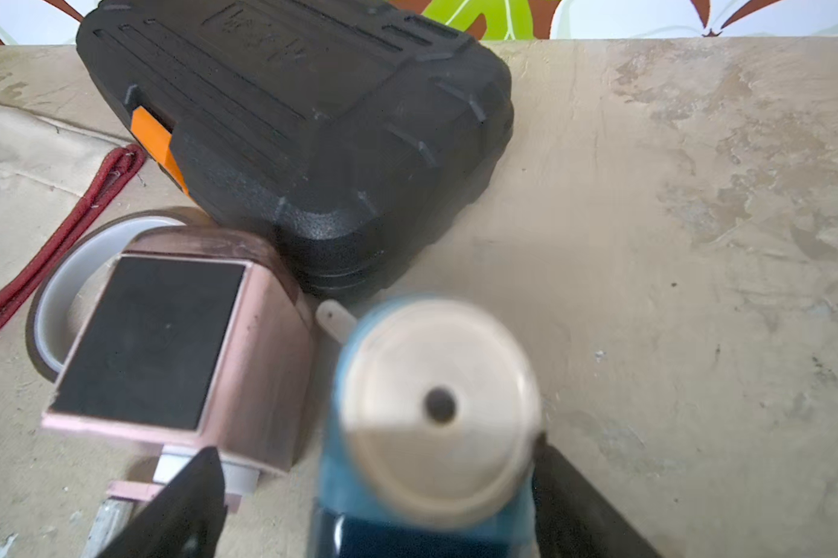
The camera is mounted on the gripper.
Input: Sorting the pink pencil sharpener near (172, 342) and the blue pencil sharpener near (424, 411) by pixel x in ascending order, which comes first, the pink pencil sharpener near (172, 342) or the blue pencil sharpener near (424, 411)?
Output: the pink pencil sharpener
Input: Ignoring the half of the frame that the pink pencil sharpener near (172, 342) is in, which half remains to look at, right or left?
Output: right
